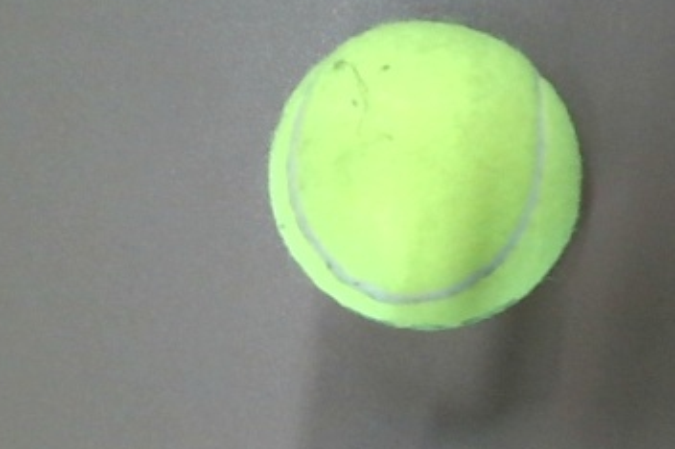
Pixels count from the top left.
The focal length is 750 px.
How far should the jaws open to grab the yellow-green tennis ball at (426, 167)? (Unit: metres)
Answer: About 0.068 m across.
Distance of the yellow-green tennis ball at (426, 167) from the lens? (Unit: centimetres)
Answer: Its depth is about 14.8 cm.
